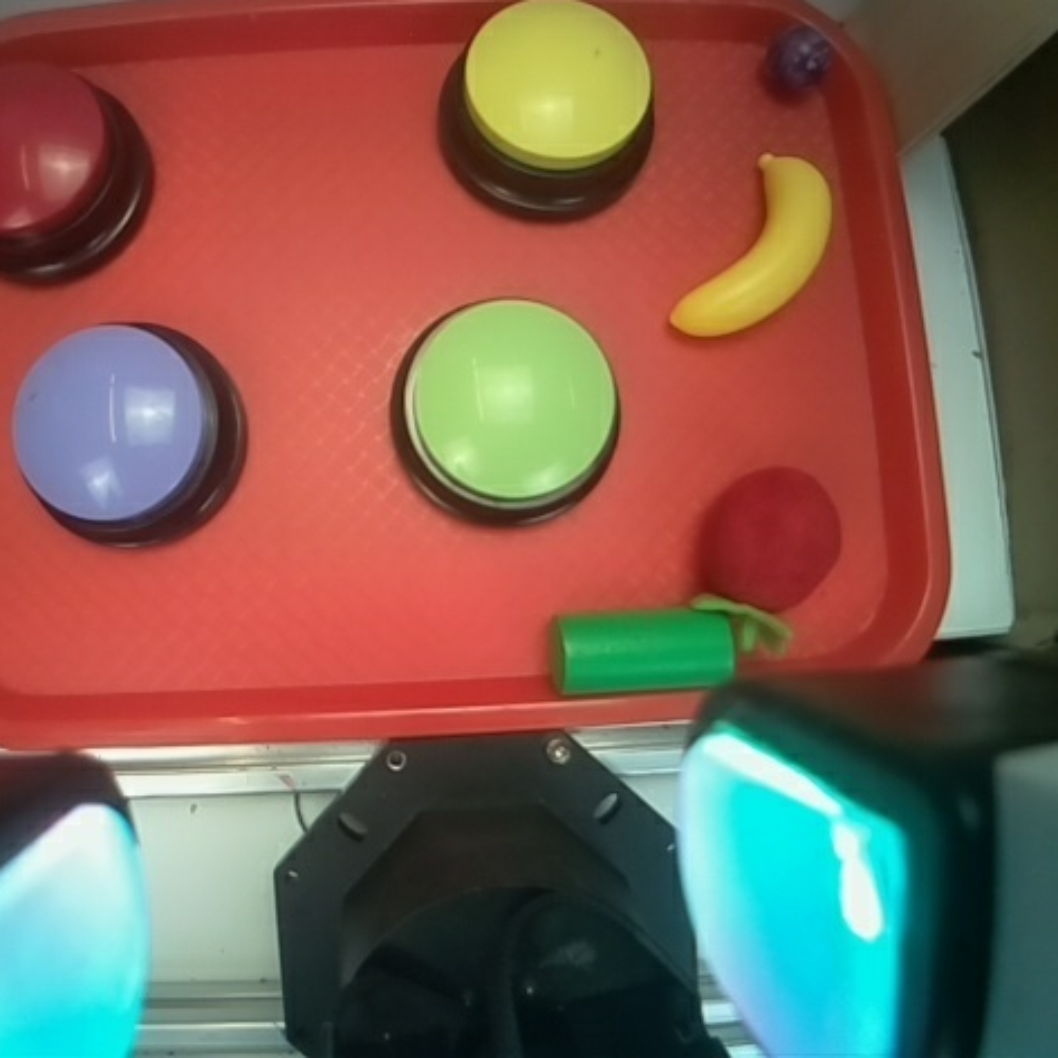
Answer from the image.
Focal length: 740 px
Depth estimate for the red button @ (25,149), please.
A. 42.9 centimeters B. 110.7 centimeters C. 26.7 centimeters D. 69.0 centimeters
C.
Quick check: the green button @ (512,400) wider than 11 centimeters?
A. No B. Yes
A.
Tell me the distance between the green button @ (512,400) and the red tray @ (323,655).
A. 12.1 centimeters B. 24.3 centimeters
A.
